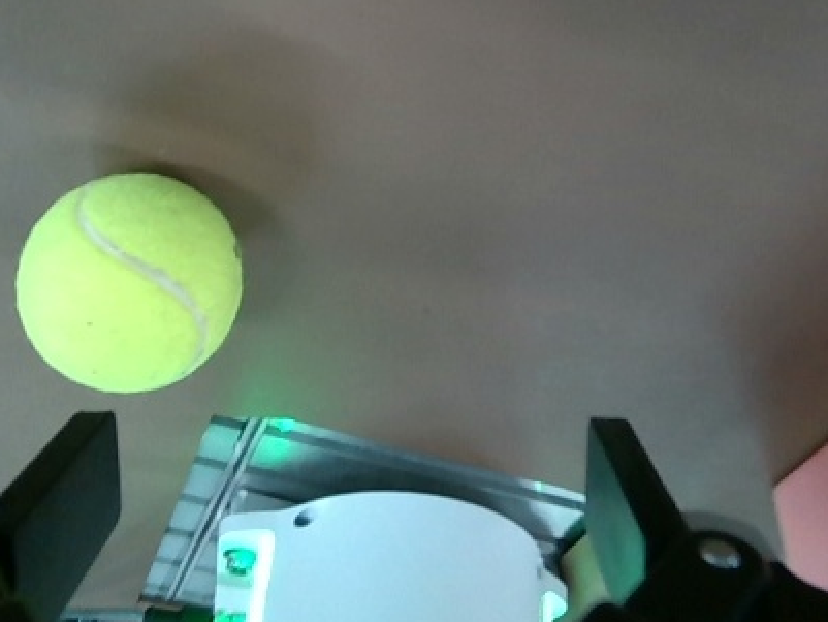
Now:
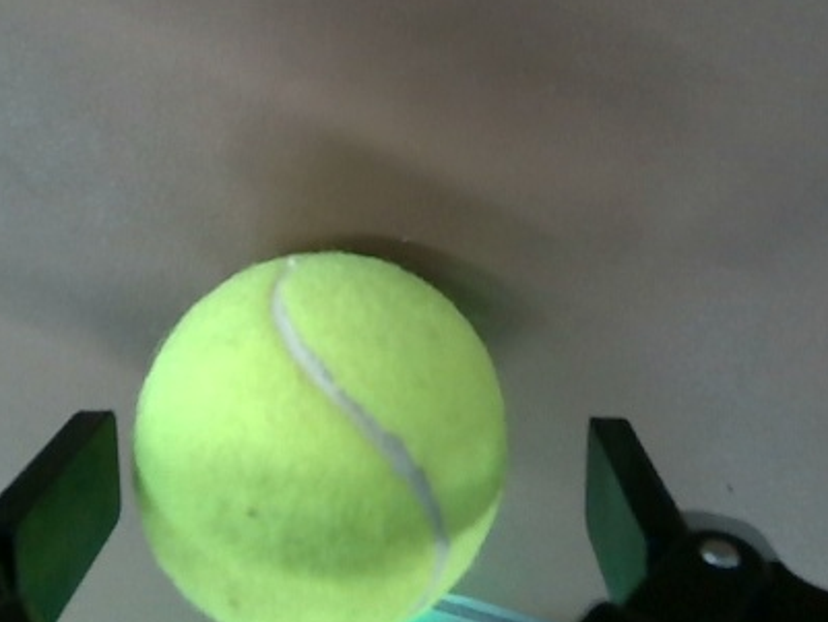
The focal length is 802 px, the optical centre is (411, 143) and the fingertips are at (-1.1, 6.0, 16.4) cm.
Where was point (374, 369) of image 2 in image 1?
[140, 238]
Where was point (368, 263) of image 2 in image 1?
[134, 178]
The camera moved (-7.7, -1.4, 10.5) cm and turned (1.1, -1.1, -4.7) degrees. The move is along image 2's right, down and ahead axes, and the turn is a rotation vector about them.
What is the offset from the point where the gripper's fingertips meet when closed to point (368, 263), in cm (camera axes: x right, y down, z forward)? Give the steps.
In image 1: (134, 178)
Lens distortion: small
Corrected for the turn = (134, 178) rotated by (-1.1, 1.1, 4.7) degrees = (148, 171)
Parallax in x = 148 − 368 = -220 px
Pixels from centre = 148 − 411 = -263 px
Depth = (focal length × move right − pixels from centre × move ahead) ÷ parallax = (802 × (-7.7) − (-263) × 10.5) ÷ (-220) = (-6175.4 − (-2761.5)) ÷ (-220) = -3413.9 ÷ (-220) = 15.5 cm
Right of the camera = (x − centre x) × depth ÷ focal length = (368 − 411) × 15.5 ÷ 802 = -0.8 cm
Down from the camera = (y − centre y) × depth ÷ focal length = (263 − 143) × 15.5 ÷ 802 = 2.3 cm
Offset = (right, down, depth) − fingertips = (-0.8, 2.3, 15.5) − (-1.1, 6.0, 16.4) = (0.3, -3.7, -0.9) cm
Would the fingertips close on that exact spot? no
